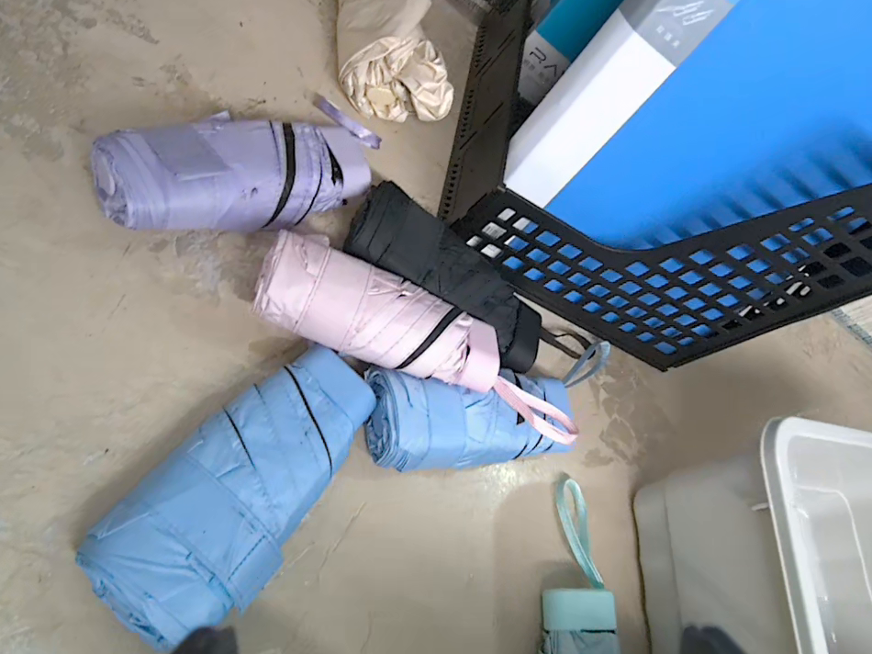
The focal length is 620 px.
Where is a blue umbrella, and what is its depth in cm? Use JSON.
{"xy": [183, 556], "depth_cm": 28.1}
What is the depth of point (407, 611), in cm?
36.9
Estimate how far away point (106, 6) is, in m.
0.397
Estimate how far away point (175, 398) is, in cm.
34.1
